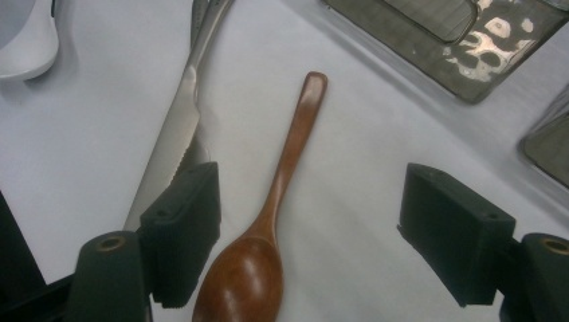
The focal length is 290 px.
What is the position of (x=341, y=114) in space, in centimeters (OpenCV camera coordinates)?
(3.9, -3.1, 19.7)

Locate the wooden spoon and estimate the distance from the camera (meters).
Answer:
(269, 222), 0.160 meters

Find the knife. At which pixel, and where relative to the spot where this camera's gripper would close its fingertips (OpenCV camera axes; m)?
(171, 154), offset (-0.075, -0.010, 0.057)

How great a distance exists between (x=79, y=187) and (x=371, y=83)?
205 millimetres

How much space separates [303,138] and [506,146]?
130 millimetres

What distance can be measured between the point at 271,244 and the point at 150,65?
162 millimetres

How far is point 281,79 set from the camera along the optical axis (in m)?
0.209

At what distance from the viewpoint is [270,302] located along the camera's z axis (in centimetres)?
14.2

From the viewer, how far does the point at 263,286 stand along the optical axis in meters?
0.143

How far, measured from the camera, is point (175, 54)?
22.1cm

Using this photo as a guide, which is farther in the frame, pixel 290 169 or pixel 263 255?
pixel 290 169

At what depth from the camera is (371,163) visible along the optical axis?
0.604ft

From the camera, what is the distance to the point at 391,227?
0.554ft

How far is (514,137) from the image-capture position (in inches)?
7.39

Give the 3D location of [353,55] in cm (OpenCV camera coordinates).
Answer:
(5.1, -7.8, 21.5)

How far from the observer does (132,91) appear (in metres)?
0.209

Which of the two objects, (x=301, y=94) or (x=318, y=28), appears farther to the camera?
(x=318, y=28)

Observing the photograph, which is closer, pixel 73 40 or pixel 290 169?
pixel 290 169

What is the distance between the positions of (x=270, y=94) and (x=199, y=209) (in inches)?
5.50
